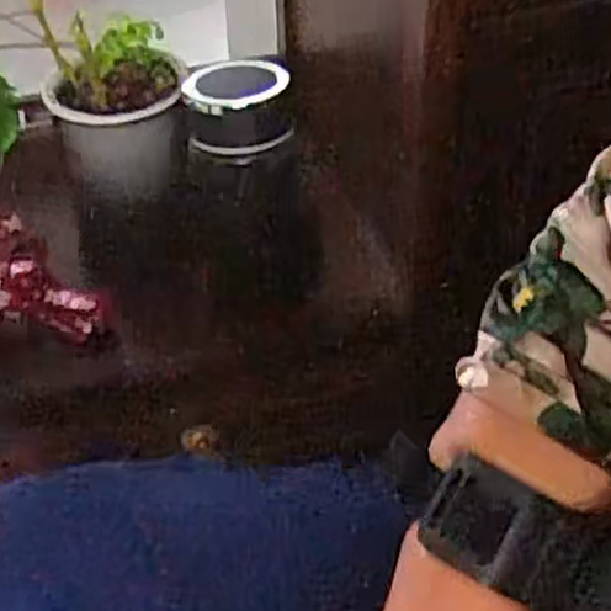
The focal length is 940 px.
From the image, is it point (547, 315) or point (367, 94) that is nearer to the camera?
point (547, 315)

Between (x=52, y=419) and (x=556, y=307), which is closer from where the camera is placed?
(x=556, y=307)

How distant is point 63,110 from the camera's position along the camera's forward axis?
67.2 centimetres

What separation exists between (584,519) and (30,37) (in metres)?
0.54

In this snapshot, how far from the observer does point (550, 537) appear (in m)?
0.33

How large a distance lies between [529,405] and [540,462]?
0.063 ft

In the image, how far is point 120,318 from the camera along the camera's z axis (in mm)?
694

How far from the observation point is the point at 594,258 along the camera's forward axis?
13.27 inches

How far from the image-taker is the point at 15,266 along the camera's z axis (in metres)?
0.70

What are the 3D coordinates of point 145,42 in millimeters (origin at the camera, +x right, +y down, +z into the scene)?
(-126, -208, 727)

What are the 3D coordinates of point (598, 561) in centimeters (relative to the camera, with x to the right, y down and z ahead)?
(9.7, 8.5, 32.7)

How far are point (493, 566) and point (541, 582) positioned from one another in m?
0.02

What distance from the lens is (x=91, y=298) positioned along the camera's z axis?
0.68 m

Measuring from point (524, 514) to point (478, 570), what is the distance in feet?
0.08

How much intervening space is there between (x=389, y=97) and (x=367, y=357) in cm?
23.2

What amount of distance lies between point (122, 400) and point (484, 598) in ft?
1.36

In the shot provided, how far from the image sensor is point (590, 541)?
12.95 inches

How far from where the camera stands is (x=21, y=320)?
677 mm

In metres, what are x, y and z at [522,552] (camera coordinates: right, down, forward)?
(0.073, 0.083, 0.330)

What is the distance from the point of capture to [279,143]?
65.5 cm

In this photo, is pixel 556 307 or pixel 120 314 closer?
pixel 556 307
